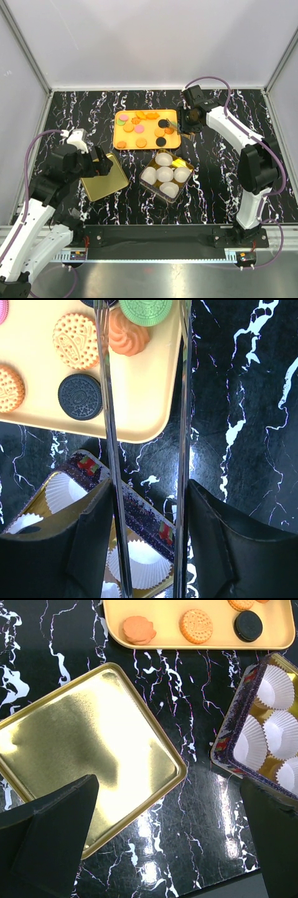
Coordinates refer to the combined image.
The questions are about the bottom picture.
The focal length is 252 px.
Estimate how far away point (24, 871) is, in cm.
7.6
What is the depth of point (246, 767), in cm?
32.1
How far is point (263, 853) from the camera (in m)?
0.12
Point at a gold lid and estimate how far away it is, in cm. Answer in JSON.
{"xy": [81, 755], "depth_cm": 29.8}
